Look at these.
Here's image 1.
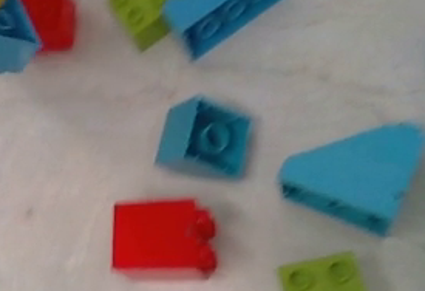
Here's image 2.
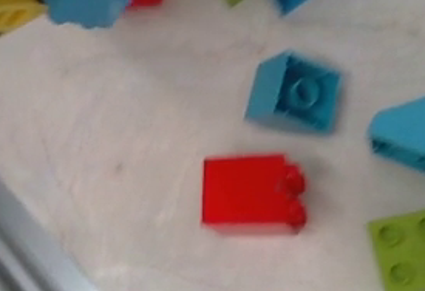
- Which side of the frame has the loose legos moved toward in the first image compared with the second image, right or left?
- left
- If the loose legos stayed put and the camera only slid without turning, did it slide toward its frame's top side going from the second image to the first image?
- yes
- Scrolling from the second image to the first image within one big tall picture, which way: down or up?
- up
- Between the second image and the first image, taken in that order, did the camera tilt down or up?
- up
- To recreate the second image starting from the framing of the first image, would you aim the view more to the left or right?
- left
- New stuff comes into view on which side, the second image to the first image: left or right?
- right
